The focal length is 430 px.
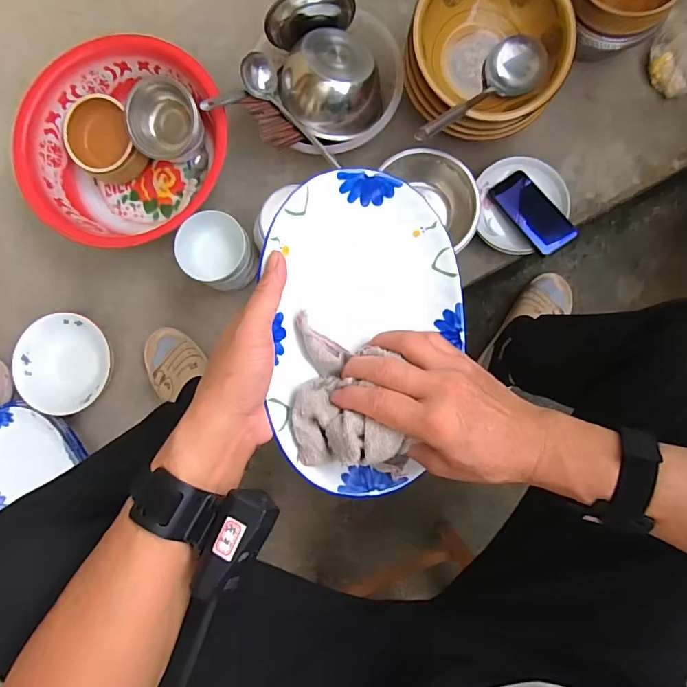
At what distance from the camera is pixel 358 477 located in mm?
371

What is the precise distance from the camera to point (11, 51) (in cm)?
91.1

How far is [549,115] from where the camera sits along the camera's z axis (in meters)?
0.816

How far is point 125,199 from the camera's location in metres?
0.858

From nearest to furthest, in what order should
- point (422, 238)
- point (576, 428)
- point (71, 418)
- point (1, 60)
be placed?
point (576, 428) < point (422, 238) < point (71, 418) < point (1, 60)

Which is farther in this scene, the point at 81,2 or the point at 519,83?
the point at 81,2

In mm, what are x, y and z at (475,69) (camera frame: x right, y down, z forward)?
(229, -475, 749)

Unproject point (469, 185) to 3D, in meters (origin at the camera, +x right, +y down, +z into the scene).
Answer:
(0.218, -0.273, 0.746)

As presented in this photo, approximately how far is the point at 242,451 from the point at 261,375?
0.059 metres

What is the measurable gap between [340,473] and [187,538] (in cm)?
13.0

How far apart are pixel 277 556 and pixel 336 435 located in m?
0.639

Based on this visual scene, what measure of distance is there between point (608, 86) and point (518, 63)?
0.833 ft

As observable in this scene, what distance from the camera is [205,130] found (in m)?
0.819

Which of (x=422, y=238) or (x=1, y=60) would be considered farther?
(x=1, y=60)

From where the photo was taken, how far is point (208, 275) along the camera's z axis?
72.4 centimetres

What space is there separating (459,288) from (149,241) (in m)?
0.594

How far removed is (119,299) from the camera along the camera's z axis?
82.7 cm

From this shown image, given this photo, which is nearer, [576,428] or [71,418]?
[576,428]

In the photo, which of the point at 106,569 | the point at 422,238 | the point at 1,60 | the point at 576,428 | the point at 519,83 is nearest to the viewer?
the point at 106,569

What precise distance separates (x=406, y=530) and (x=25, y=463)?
0.719 m

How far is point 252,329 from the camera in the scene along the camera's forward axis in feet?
0.993

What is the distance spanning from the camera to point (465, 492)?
0.854 meters

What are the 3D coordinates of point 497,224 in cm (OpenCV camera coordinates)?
(28.4, -21.9, 79.4)
